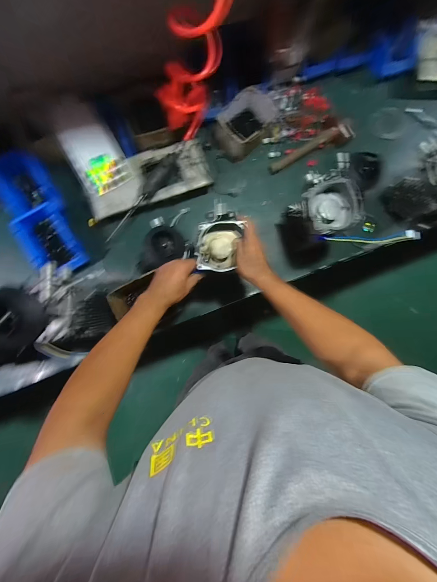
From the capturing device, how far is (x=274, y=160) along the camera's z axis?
2.442ft

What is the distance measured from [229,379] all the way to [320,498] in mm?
225

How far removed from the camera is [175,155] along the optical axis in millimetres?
684

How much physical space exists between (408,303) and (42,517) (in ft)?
6.255

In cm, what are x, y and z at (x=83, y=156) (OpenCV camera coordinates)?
(-38.6, -38.4, 68.0)

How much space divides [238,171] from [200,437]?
2.434 feet

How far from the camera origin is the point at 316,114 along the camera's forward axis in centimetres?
76.9

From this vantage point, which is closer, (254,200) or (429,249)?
(254,200)

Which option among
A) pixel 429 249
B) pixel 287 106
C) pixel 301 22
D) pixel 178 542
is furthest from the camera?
pixel 429 249

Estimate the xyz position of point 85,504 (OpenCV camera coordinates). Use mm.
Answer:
(-115, 186, 208)

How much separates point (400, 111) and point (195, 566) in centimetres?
116.6

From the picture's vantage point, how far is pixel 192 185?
0.693m

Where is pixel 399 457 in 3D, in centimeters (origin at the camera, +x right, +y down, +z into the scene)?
(13.3, 12.3, 17.6)

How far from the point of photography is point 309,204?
0.560 m

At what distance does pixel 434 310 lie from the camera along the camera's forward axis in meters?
1.476

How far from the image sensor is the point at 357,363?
0.353 meters

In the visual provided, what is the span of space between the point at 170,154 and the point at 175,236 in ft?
0.801

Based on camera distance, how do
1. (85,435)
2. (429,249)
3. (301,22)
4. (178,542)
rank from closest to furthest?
(178,542) → (85,435) → (301,22) → (429,249)

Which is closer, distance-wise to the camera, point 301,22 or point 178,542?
point 178,542

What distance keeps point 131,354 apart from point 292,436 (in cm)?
27.7

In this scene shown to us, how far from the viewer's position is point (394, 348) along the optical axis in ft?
5.176

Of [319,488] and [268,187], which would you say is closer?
[319,488]

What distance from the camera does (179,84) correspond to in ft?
1.866
